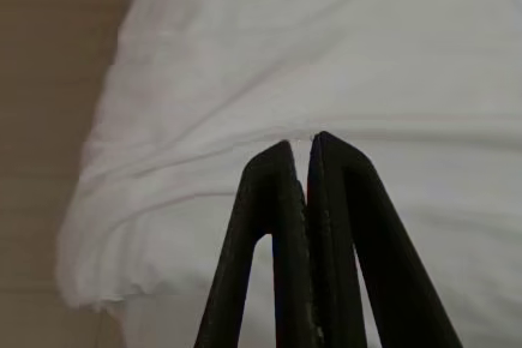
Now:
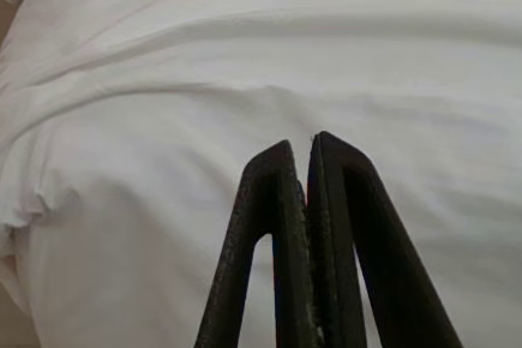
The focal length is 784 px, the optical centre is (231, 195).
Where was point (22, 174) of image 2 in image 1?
[120, 260]
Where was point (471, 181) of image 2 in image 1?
[521, 292]
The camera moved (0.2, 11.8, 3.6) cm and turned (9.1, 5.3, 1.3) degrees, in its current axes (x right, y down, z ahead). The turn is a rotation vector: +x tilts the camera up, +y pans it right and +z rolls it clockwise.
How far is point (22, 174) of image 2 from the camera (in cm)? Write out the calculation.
Same point in image 1: (120, 260)
Lens distortion: small
With the camera's turn undone = (120, 260) rotated by (-9.1, -5.3, -1.3) degrees = (44, 394)
Shift in y = 394 - 174 = 220 px
Pixels from centre = 394 - 195 = 199 px
Depth = (focal length · move down - pixels from centre · move ahead) / shift = (784 · 11.8 - 199 · 3.6) / 220 = (9251.2 - 716.4) / 220 = 8534.8 / 220 = 38.8 cm
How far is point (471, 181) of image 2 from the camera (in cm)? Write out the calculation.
Same point in image 1: (521, 292)
Lens distortion: small
With the camera's turn undone = (521, 292) rotated by (-9.1, -5.3, -1.3) degrees = (452, 411)
Shift in y = 411 - 181 = 230 px
Pixels from centre = 411 - 195 = 216 px
Depth = (focal length · move down - pixels from centre · move ahead) / shift = (784 · 11.8 - 216 · 3.6) / 230 = (9251.2 - 777.6) / 230 = 8473.6 / 230 = 36.8 cm
